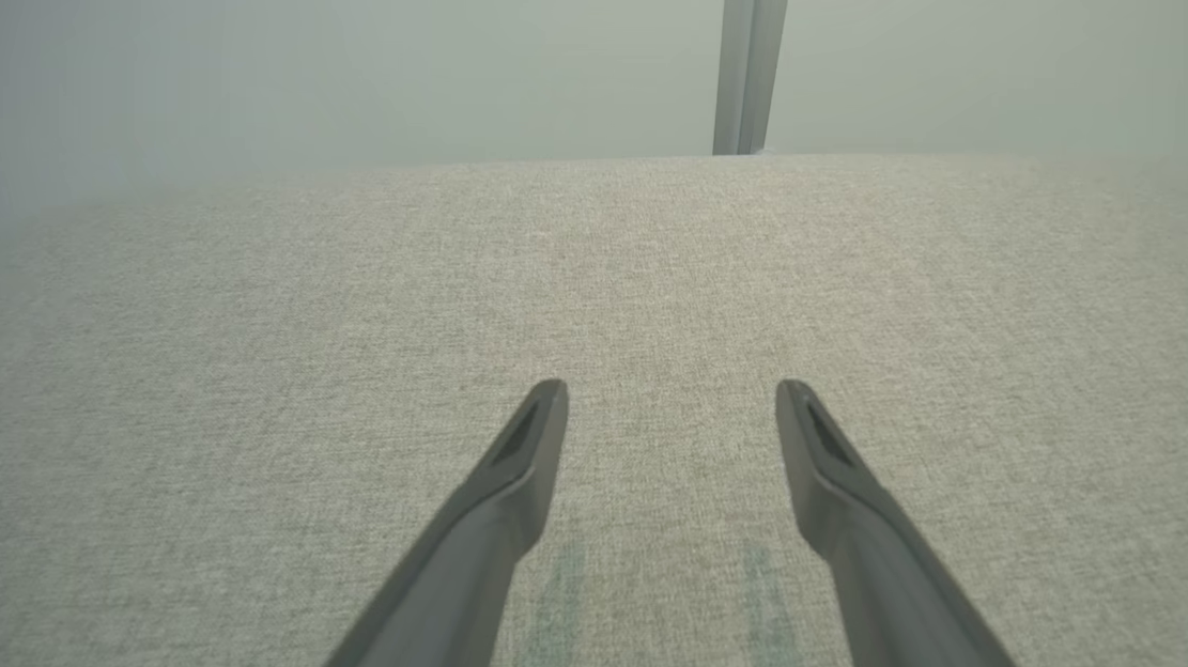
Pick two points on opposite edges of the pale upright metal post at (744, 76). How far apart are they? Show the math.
Real span ≈ 6.7 cm
Opposite edges: (717, 75), (774, 79)
Span in pixels = sqrt((774 - 717)^2 + (79 - 75)^2) = 57 px
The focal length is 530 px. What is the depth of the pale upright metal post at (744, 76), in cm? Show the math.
Depth = focal length * real span / span in pixels = 530 * 6.7 / 57 = 62.3 cm
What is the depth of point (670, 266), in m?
0.216
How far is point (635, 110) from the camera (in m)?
0.591
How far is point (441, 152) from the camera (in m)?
0.579
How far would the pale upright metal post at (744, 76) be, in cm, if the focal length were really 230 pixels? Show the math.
Depth = focal length * real span / span in pixels = 230 * 6.7 / 57 = 27.0 cm
